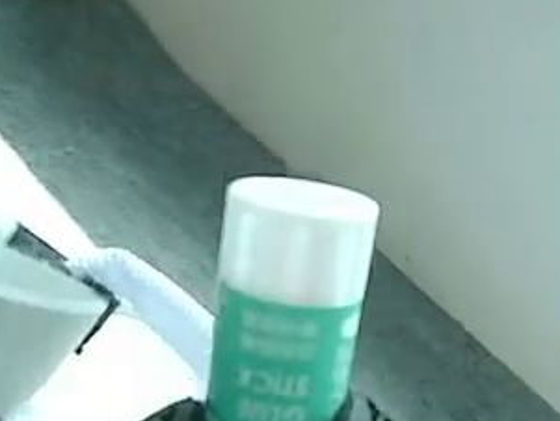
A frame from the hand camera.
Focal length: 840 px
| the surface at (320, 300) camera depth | 0.11 m |
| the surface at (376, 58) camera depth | 0.53 m |
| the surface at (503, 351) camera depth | 0.50 m |
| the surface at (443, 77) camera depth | 0.49 m |
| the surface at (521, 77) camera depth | 0.46 m |
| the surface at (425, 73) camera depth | 0.50 m |
